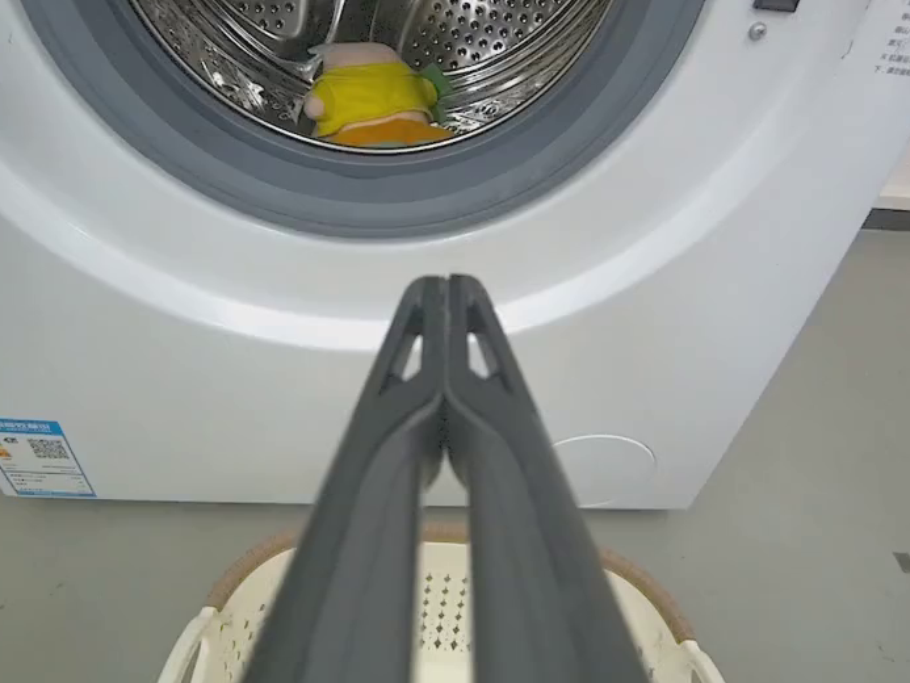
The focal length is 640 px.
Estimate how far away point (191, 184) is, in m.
0.37
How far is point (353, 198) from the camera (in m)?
0.40
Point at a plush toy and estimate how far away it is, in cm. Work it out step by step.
Pixel: (368, 104)
Endpoints: (309, 94), (439, 94)
Size in the image = 439 - 309 = 130 px
Physical size ≈ 11.5 cm
Depth = focal length · physical size / size in the image = 640 · 11.5 / 130 = 56.6 cm
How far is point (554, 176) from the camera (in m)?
0.37
